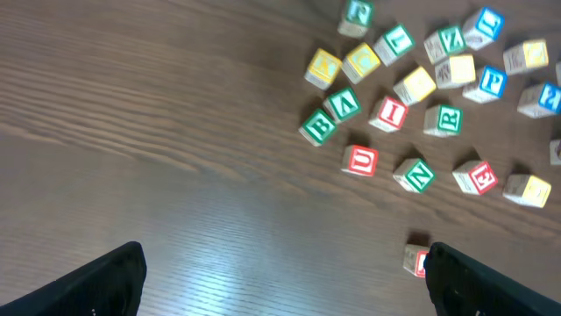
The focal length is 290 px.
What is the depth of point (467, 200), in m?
0.364
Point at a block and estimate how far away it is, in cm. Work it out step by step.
Position in the image: (415, 87)
Edges: (407, 76), (423, 98)
Apparent span = √((423 − 407)² + (98 − 76)²) = 27 px
Real span ≈ 3.2 cm
Distance from the camera = focal length × real span / apparent span = 290 × 3.2 / 27 = 34.4 cm
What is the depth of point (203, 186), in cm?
34.1
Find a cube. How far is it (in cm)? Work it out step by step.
Position in the image: (394, 44)
Edges: (385, 33), (402, 56)
Apparent span = √((402 − 385)² + (56 − 33)²) = 29 px
Real span ≈ 3.3 cm
Distance from the camera = focal length × real span / apparent span = 290 × 3.3 / 29 = 33.0 cm
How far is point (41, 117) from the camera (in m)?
0.331
